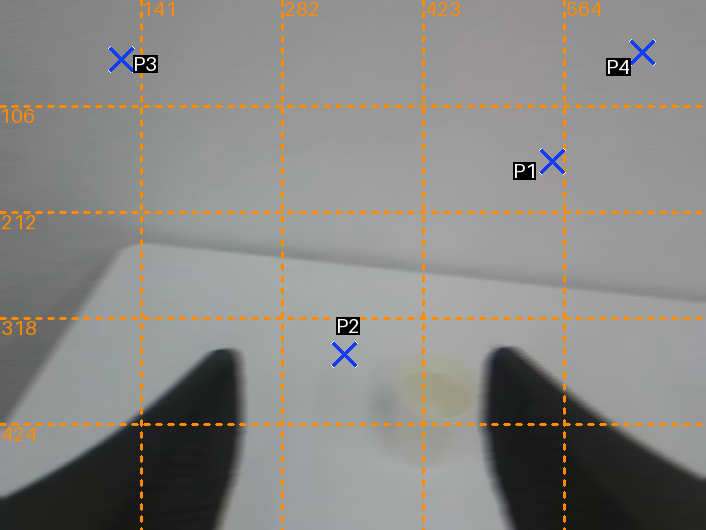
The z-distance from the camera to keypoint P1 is 63.1 cm.
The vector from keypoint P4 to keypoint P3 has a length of 53.8 cm.
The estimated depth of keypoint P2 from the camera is 59.9 cm.
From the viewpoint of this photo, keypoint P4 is 55.7 cm away.
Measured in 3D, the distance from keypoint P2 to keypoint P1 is 32.5 cm.
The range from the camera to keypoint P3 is 57.7 cm.
